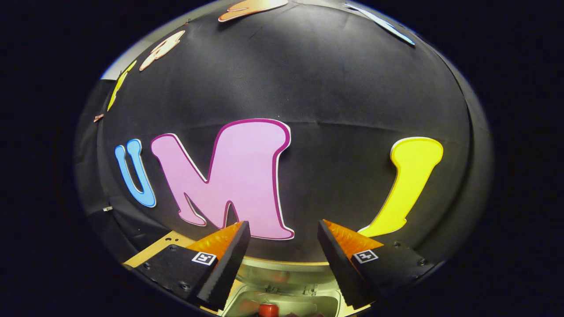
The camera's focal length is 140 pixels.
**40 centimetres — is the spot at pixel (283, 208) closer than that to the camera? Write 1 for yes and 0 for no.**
1

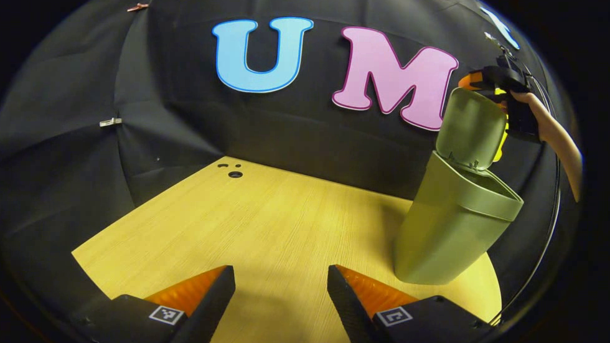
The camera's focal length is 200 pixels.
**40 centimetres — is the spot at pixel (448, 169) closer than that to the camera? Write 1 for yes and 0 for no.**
1

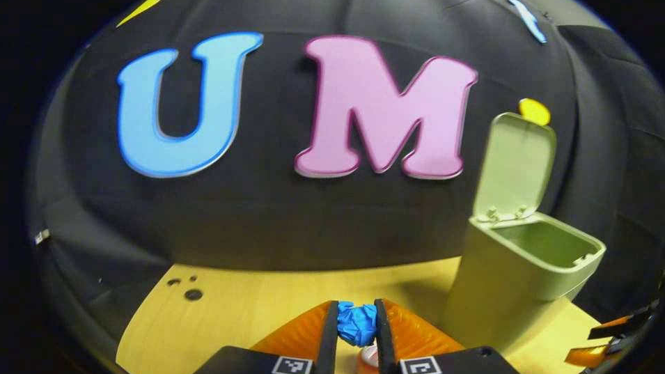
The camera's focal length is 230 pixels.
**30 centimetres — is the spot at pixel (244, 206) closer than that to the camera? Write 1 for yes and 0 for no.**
0

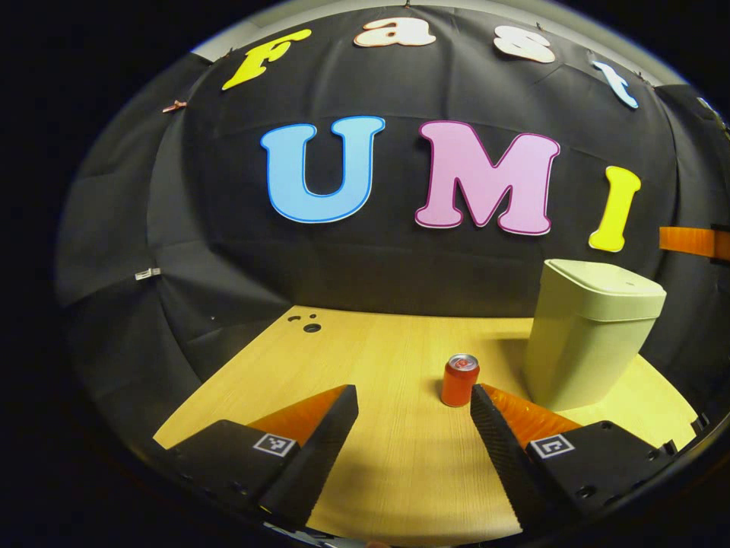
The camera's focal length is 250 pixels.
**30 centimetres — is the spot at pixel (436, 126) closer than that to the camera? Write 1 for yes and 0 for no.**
0

